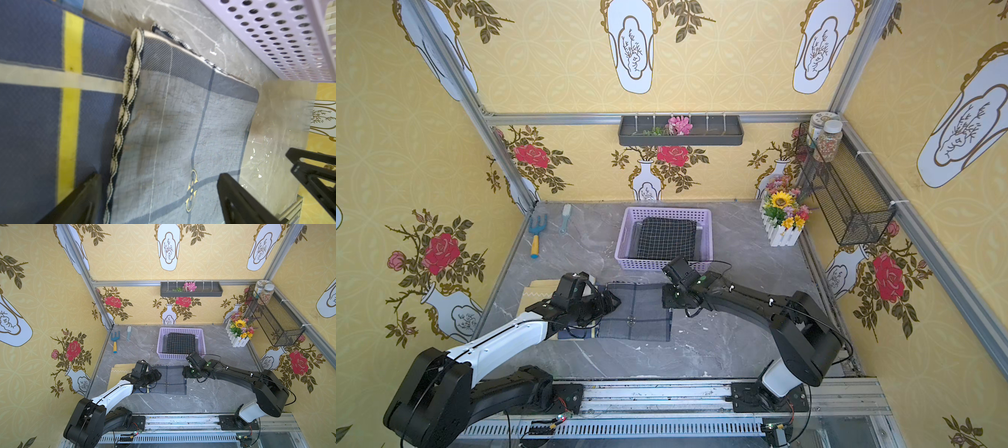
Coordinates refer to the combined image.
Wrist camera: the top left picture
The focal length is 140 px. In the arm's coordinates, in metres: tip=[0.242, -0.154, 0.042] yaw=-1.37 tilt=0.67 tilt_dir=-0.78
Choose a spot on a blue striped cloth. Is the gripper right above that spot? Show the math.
Blue striped cloth: at (14, 122)
Where the gripper would land: (147, 169)
Gap right in the picture ≈ -0.072 m
Gap up in the picture ≈ 0.045 m
Picture right, in the arm's axes = (cos(yaw), sin(yaw)) = (cos(-1.37), sin(-1.37)) = (0.199, -0.980)
Picture up, in the arm's axes = (-sin(yaw), cos(yaw)) = (0.980, 0.199)
Move = gap right × picture right + gap up × picture up = -0.072 × (0.199, -0.980) + 0.045 × (0.980, 0.199) = (0.030, 0.080) m
Goal = tip + move = (0.242, -0.154) + (0.030, 0.080) = (0.272, -0.074) m
Length of the move = √(0.030² + 0.080²) = 0.085 m
Lined up (within 0.02 m)? 0.085 ≥ 0.02, so no
